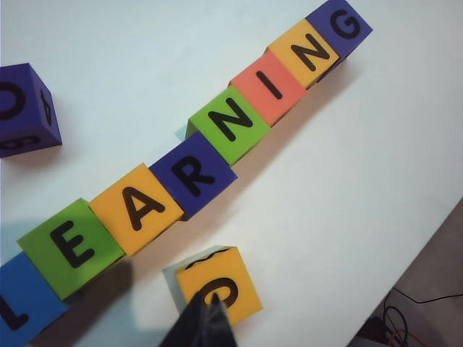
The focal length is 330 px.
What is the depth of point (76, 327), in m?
0.265
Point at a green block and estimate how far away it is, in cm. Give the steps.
Location: (71, 247)
Opposite edges: (50, 218), (92, 277)
Apparent size = sqrt((92 - 50)^2 + (277 - 218)^2) = 72 px
True size: about 4.9 cm
Depth = focal length * true size / apparent size = 330 * 4.9 / 72 = 22.5 cm
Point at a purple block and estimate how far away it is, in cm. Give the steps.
Location: (30, 129)
Opposite edges: (12, 66), (31, 151)
Apparent size = sqrt((31 - 12)^2 + (151 - 66)^2) = 87 px
True size: about 6.9 cm
Depth = focal length * true size / apparent size = 330 * 6.9 / 87 = 26.2 cm
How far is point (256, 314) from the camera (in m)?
0.295
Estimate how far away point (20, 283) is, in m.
0.217
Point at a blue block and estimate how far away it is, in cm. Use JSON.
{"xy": [30, 303], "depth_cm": 21.6}
